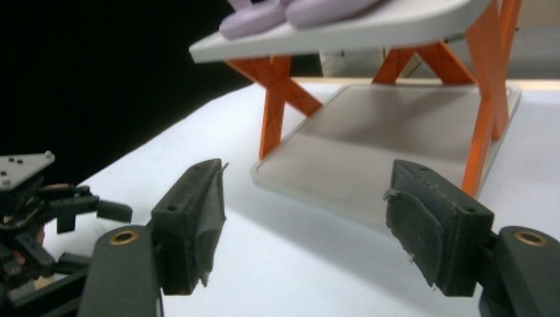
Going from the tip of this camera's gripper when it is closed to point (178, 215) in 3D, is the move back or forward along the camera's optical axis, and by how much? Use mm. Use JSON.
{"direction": "back", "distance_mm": 43}

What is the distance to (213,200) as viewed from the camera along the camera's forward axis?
91 mm

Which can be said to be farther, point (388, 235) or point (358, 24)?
point (388, 235)

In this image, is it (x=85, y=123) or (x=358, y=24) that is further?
(x=85, y=123)

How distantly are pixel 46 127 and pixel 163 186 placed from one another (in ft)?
1.742

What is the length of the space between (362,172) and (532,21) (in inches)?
61.09

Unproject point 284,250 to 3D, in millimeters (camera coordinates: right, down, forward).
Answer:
(5, 86, 268)

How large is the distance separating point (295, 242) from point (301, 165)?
10.5 cm

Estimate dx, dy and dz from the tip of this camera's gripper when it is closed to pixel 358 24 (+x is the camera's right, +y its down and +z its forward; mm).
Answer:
(33, -78, 40)

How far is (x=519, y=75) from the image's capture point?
5.272ft

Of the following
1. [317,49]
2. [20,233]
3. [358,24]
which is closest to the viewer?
[358,24]

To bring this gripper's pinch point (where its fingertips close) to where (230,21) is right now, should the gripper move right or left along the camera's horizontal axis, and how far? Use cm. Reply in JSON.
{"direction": "left", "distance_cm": 4.9}

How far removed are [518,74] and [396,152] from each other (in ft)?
6.090

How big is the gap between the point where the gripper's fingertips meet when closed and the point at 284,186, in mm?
215

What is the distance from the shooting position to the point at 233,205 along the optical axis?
0.343 meters

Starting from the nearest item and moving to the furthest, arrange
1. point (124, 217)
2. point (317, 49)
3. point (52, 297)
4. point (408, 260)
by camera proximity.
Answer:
point (52, 297)
point (317, 49)
point (408, 260)
point (124, 217)

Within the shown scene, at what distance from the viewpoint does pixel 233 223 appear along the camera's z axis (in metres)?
0.317

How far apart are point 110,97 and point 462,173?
87.3cm

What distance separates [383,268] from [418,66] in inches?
86.50

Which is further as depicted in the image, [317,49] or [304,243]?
[304,243]

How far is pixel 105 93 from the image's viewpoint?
2.637ft

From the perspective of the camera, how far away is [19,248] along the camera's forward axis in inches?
10.57

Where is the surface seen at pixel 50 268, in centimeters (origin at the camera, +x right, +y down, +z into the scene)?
(-21.2, 10.2, 26.4)

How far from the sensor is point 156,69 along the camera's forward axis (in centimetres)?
89.7

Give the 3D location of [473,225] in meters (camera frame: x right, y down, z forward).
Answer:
(0.048, 0.016, 0.070)

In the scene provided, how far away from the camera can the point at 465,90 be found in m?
0.370

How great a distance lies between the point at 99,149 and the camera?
0.813 metres
